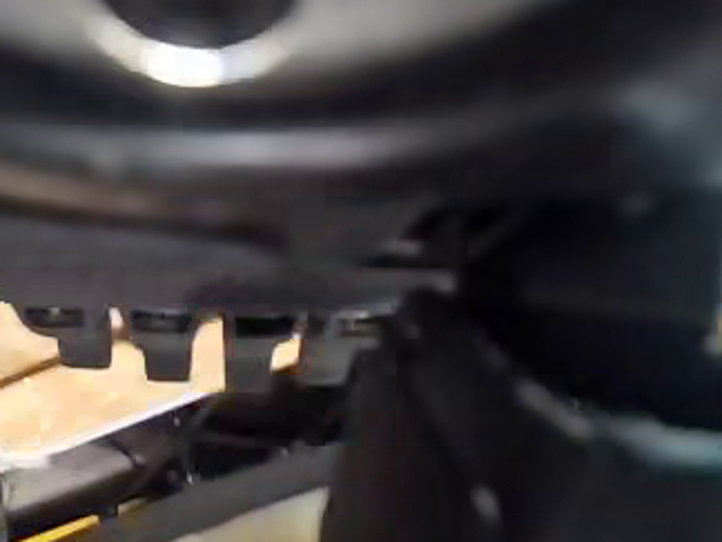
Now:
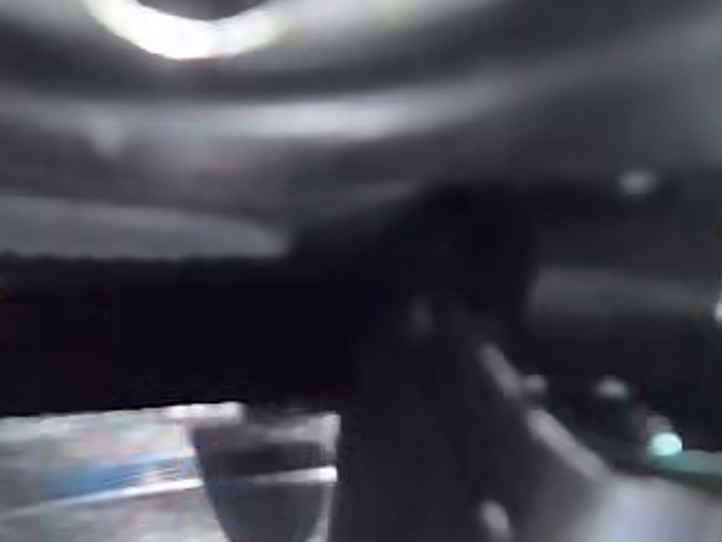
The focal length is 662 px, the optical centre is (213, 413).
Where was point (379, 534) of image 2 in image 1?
on the gripper
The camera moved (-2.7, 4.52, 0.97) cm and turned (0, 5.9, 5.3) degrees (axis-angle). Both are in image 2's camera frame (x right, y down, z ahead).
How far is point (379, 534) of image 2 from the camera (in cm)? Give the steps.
Same point in image 1: it moves with the camera, so can't triangulate
Depth ≈ 6.4 cm
